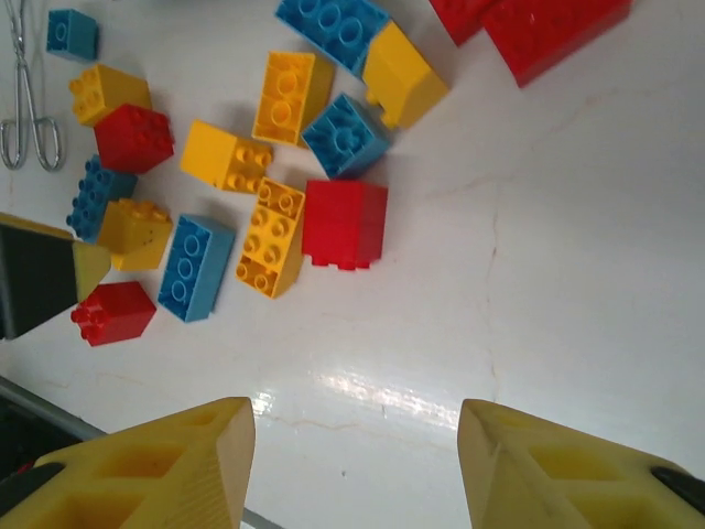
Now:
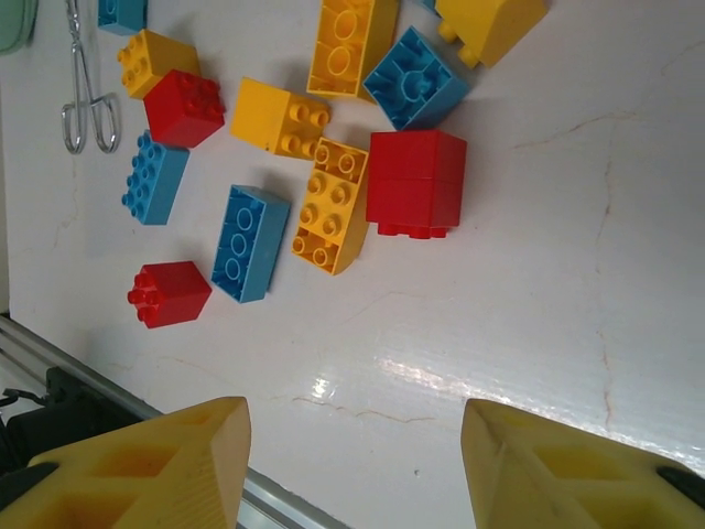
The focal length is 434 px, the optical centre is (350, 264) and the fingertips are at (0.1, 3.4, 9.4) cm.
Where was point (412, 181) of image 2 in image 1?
[341, 223]
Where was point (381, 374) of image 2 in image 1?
[314, 386]
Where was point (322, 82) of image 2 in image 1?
[265, 129]
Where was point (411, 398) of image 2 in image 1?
[340, 407]
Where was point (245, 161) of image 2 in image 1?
[192, 191]
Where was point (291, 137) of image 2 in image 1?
[237, 175]
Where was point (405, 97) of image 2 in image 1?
[337, 149]
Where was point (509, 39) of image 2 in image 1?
[420, 110]
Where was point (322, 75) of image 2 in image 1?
[266, 123]
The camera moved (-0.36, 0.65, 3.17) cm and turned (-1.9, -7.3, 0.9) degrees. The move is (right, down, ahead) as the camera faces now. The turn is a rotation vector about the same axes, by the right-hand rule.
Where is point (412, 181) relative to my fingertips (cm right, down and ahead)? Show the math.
In image 1: (341, 223)
Lens distortion: small
Without the rotation = (341, 223) rotated by (1.9, 7.3, -0.9) degrees = (396, 208)
Disparity in y = 208 - 181 = 27 px
Pixels from centre = 208 - 264 = -56 px
Depth = (focal length · move down - pixels from centre · move ahead) / disparity = (434 · 0.65 - (-56) · 3.17) / 27 = (282.1 - (-177.52)) / 27 = 459.62 / 27 = 17.0 cm
Right of the camera = (x - centre x) · depth / focal length = (412 - 350) · 17.0 / 434 = 2.4 cm
Down from the camera = (y - centre y) · depth / focal length = (181 - 264) · 17.0 / 434 = -3.3 cm
Offset = (right, down, depth) - fingertips = (2.4, -3.3, 17.0) - (0.1, 3.4, 9.4) = (2.3, -6.7, 7.6) cm
Would the fingertips close on that exact spot? no
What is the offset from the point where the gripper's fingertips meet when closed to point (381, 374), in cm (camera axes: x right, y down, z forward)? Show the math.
In image 1: (314, 386)
Lens distortion: small
Without the rotation = (314, 386) rotated by (1.9, 7.3, -0.9) degrees = (371, 370)
Disparity in x = 371 - 381 = -10 px
Pixels from centre = 371 - 350 = 21 px
Depth = (focal length · move right - pixels from centre · move ahead) / disparity = (434 · (-0.36) - 21 · 3.17) / (-10) = (-156.24 - 66.57) / (-10) = -222.81 / (-10) = 22.3 cm
Right of the camera = (x - centre x) · depth / focal length = (381 - 350) · 22.3 / 434 = 1.6 cm
Down from the camera = (y - centre y) · depth / focal length = (374 - 264) · 22.3 / 434 = 5.7 cm
Offset = (right, down, depth) - fingertips = (1.6, 5.7, 22.3) - (0.1, 3.4, 9.4) = (1.5, 2.3, 12.9) cm
Would the fingertips close on that exact spot? no
